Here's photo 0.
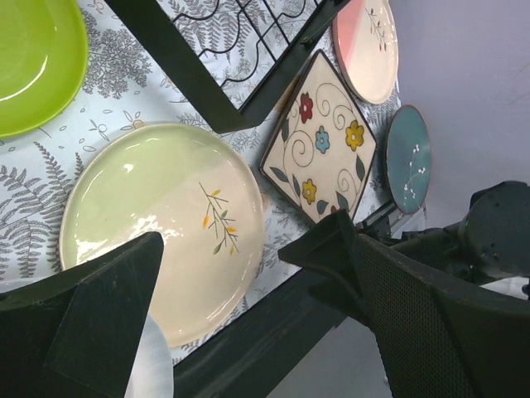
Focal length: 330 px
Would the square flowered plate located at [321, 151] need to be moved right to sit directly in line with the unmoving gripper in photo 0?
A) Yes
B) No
B)
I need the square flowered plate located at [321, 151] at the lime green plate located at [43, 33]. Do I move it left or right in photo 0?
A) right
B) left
B)
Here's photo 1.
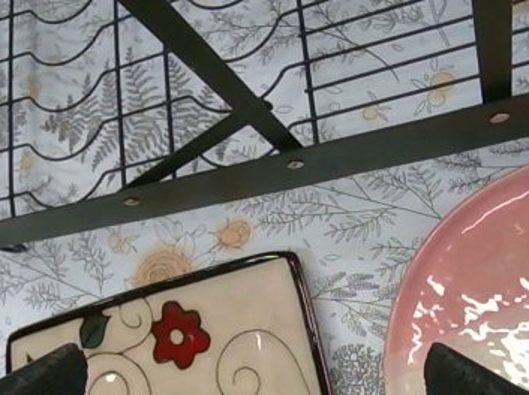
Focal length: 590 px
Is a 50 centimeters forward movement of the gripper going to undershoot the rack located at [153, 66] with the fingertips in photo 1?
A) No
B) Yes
A)
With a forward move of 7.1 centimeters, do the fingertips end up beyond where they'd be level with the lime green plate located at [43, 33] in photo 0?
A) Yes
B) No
B)
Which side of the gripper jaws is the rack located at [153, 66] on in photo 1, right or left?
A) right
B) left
B)
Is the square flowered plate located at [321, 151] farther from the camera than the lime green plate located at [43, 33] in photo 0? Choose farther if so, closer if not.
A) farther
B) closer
A)
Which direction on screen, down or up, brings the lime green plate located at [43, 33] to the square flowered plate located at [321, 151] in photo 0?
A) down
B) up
A)
